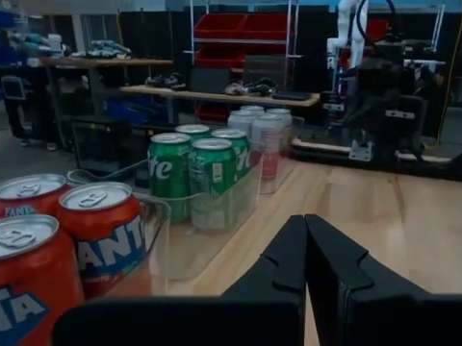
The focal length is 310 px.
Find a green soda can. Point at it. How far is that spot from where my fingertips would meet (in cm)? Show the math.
Where the fingertips would meet: at (301, 230), depth: about 11.0 cm
Green soda can: at (170, 144), depth: about 42.2 cm
Forward = object depth - fingertip depth = 42.2 - 11.0 = 31.2 cm
Right of the fingertips: about -14.8 cm
Down from the fingertips: about -6.2 cm
Total distance = sqrt(forward^2 + right^2 + down^2) = sqrt(31.2^2 + (-14.8)^2 + (-6.2)^2) = 35.1 cm
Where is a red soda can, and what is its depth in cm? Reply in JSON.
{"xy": [98, 215], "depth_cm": 24.0}
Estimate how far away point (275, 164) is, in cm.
62.7
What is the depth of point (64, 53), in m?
3.44
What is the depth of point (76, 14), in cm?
456.0
